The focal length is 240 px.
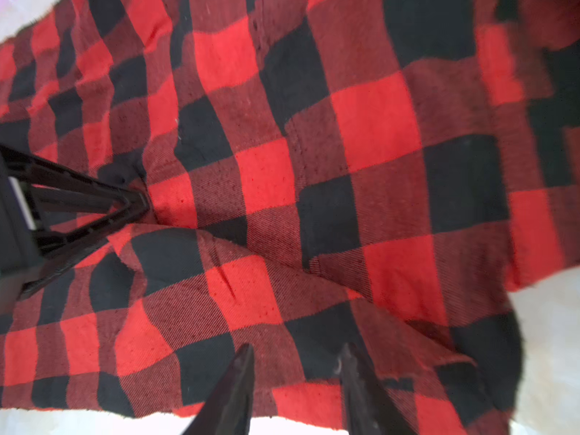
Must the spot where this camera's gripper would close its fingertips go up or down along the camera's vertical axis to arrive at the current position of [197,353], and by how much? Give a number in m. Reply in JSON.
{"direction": "down", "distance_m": 0.022}

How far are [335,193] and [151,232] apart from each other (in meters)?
0.11

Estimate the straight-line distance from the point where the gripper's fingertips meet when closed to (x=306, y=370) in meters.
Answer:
0.04

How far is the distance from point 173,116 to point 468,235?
0.20 metres

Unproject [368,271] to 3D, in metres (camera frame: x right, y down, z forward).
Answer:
(0.043, 0.028, 0.132)

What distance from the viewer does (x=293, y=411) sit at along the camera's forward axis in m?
0.13

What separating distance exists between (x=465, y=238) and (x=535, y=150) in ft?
0.17

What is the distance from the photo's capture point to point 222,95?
170 millimetres

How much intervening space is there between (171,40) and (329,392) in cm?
25.0

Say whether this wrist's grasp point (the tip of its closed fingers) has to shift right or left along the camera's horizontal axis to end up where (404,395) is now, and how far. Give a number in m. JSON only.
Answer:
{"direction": "right", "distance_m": 0.053}

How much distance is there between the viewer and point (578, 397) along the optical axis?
0.10 m

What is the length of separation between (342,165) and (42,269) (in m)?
0.16

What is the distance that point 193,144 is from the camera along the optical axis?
0.563ft

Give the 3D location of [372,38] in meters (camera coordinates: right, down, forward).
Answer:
(0.046, -0.093, 0.135)

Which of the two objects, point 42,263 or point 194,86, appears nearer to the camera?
point 42,263

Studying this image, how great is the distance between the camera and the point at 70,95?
0.764 feet

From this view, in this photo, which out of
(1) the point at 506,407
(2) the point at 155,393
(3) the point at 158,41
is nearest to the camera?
(1) the point at 506,407

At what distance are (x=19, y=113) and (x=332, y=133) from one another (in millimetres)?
342

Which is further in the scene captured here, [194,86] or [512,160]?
[194,86]

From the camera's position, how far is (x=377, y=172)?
0.13 metres

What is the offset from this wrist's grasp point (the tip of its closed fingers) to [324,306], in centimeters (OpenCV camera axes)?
(1.7, -0.8, 3.1)

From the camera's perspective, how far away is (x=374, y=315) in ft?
0.39

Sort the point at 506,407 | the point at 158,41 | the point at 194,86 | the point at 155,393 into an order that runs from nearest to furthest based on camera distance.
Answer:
the point at 506,407
the point at 155,393
the point at 194,86
the point at 158,41

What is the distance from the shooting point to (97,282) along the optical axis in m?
0.19

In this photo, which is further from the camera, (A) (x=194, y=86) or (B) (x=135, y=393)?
(A) (x=194, y=86)

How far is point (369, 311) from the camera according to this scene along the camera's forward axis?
0.395 ft

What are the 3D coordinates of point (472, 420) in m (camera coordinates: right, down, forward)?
(0.083, 0.085, 0.107)
